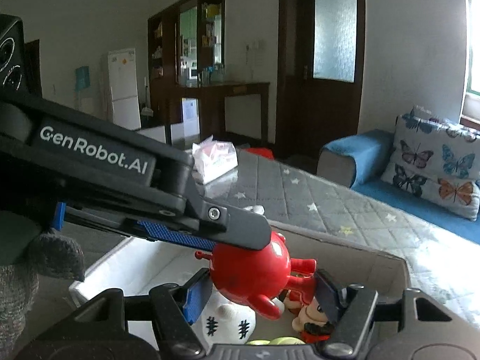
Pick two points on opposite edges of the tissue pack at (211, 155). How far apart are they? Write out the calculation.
Real size ≈ 9.2 cm
Opposite edges: (205, 139), (219, 177)
Size in pixels = √((219 - 205)² + (177 - 139)²) = 40 px
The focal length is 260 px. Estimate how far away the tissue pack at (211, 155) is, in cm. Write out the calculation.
Depth = focal length × real size / size in pixels = 260 × 9.2 / 40 = 59.8 cm
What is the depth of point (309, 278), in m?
0.148
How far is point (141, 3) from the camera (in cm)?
334.7
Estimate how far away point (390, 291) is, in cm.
24.9
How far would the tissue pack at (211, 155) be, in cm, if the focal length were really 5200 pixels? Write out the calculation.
Depth = focal length × real size / size in pixels = 5200 × 9.2 / 40 = 1196.0 cm
